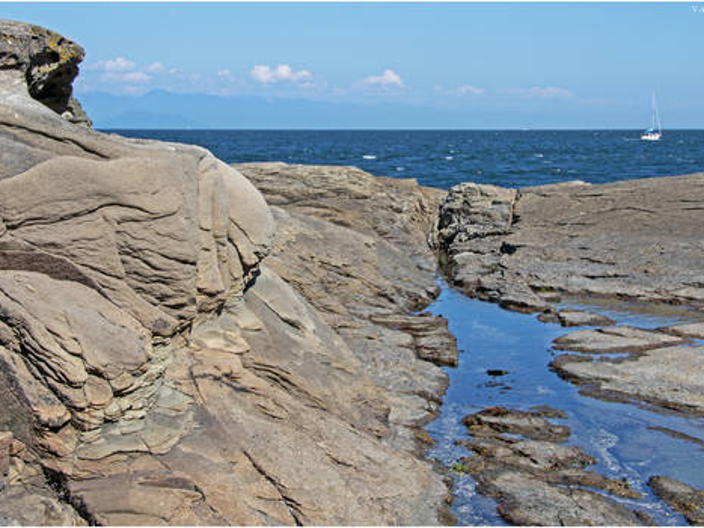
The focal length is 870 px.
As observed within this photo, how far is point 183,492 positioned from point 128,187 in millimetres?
3294

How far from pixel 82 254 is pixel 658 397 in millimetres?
9016

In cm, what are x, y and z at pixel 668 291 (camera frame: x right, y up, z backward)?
(754, -66, -2050)

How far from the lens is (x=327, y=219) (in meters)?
24.6

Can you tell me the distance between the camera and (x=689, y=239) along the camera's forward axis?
77.3 feet

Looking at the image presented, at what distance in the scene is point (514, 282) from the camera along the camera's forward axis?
22.3 meters

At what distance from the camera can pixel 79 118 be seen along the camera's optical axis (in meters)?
13.3

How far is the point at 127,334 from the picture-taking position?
8.79m

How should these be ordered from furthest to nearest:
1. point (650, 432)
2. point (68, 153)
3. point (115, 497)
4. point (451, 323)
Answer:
point (451, 323) > point (650, 432) > point (68, 153) > point (115, 497)

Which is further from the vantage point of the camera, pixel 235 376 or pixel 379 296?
pixel 379 296

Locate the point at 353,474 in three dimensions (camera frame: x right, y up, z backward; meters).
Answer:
(0.02, -2.36, -9.72)

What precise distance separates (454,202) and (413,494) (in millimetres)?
21723

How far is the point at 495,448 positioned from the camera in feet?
37.6

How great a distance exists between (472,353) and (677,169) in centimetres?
5897

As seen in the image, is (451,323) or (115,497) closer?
(115,497)

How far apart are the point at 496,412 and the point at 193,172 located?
5.87m

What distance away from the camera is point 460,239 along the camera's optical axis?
94.0ft

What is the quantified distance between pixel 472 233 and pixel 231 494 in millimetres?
20838

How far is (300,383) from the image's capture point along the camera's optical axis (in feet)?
37.6

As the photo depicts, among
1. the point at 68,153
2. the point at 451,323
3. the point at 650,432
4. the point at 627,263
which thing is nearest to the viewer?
the point at 68,153

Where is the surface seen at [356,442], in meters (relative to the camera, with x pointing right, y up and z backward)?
(0.06, -2.16, -10.46)

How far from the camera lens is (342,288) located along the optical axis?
18.9 m

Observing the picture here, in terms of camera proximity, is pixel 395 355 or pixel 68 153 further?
pixel 395 355
